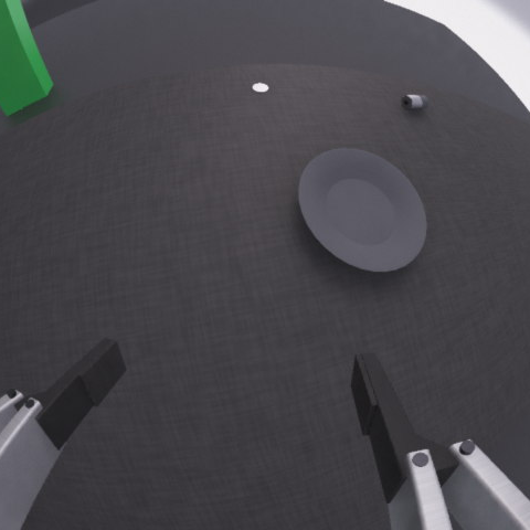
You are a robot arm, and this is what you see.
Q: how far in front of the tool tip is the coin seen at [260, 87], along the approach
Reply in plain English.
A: Roughly 11.2 inches.
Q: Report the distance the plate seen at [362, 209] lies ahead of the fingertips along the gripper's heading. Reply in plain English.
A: Around 7.6 inches forward.
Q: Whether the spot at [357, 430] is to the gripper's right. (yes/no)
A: Yes
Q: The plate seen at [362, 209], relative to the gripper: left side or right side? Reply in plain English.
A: Easy: right.
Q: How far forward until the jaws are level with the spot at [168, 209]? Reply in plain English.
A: Looks like 6.0 inches.
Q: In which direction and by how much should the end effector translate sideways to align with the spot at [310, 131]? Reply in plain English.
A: 1.9 inches right or so.
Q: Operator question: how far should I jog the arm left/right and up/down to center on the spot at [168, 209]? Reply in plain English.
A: Shift it 3.7 inches left and 2.3 inches up.
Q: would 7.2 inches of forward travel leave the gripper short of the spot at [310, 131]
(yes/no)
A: Yes
